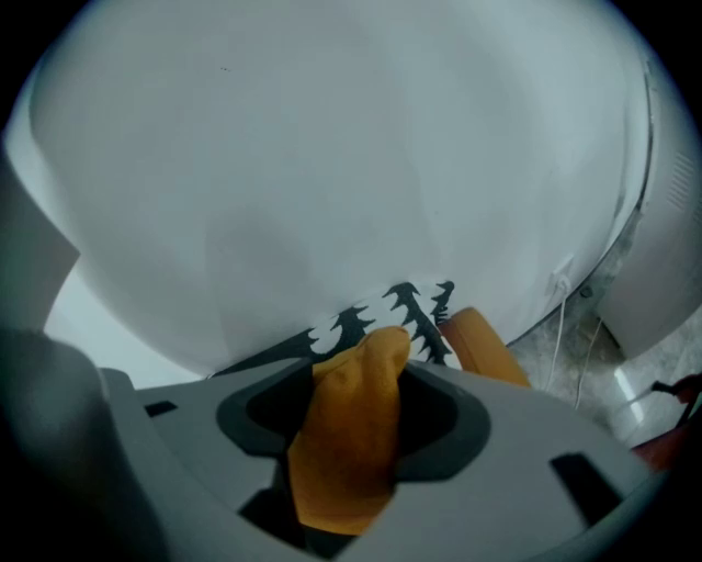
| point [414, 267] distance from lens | 16 cm. |
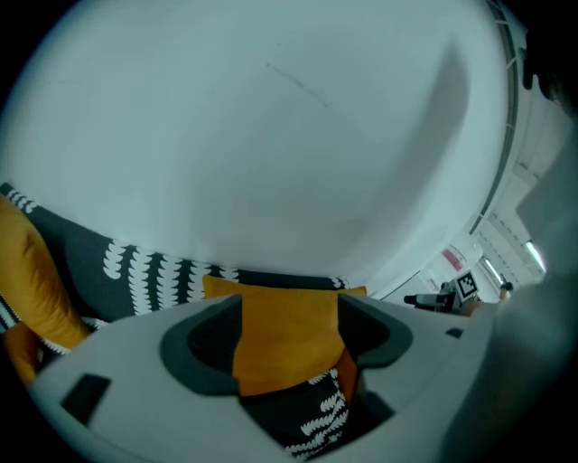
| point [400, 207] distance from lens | 34 cm. |
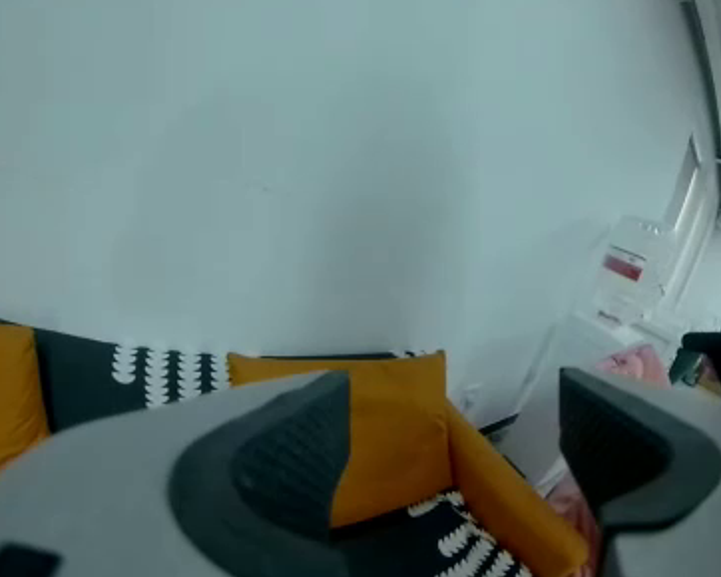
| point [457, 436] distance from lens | 75 cm. |
